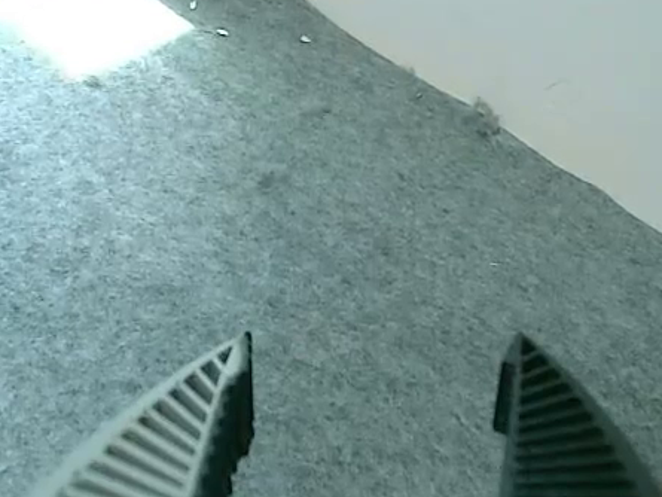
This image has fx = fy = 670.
depth of point x=26, y=170 - 35.2cm
point x=500, y=220 ↔ point x=432, y=26 distance - 19.9cm
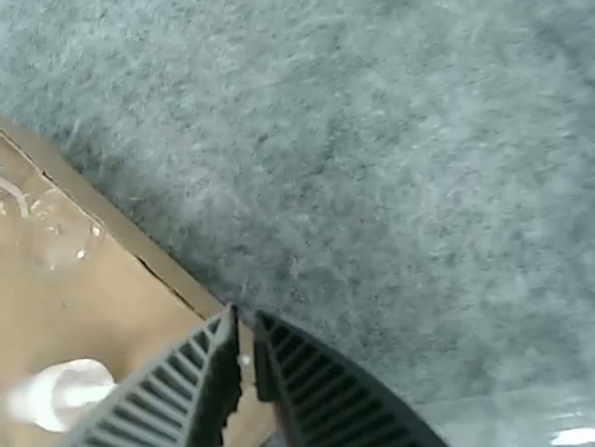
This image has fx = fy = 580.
depth of point x=203, y=429 - 9.9cm
point x=342, y=36 ↔ point x=32, y=76 distance - 12.1cm
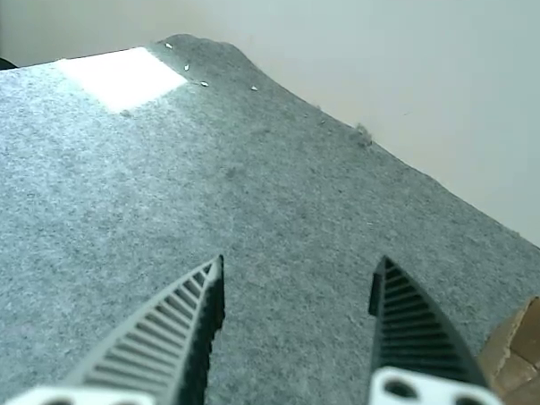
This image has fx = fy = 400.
depth of point x=434, y=194 - 48.4cm
point x=235, y=361 ↔ point x=352, y=375 distance - 8.7cm
